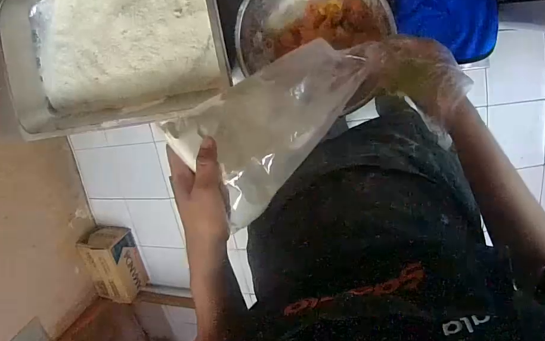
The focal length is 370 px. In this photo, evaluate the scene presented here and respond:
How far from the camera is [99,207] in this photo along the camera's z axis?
201.0cm

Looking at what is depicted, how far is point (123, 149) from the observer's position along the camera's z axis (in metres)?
1.885

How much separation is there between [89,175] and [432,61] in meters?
2.018

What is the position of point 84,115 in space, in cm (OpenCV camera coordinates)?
(-42.1, -11.3, 73.9)

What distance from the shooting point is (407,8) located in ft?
1.617

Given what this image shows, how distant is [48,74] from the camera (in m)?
0.724

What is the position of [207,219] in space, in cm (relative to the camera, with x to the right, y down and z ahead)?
(-7.2, 5.5, 40.7)

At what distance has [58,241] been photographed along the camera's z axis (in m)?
1.760

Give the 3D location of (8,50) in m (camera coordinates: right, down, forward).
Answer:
(-0.599, -0.246, 0.636)

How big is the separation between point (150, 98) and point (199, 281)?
39.1 centimetres

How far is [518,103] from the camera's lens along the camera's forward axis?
1289 mm

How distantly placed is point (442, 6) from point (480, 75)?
0.999 meters

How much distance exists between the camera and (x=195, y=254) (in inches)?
16.28

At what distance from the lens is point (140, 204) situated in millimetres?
1997

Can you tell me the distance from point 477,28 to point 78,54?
2.490 ft

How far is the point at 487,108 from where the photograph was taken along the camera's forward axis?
52.20 inches

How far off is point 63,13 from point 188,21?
0.314 meters
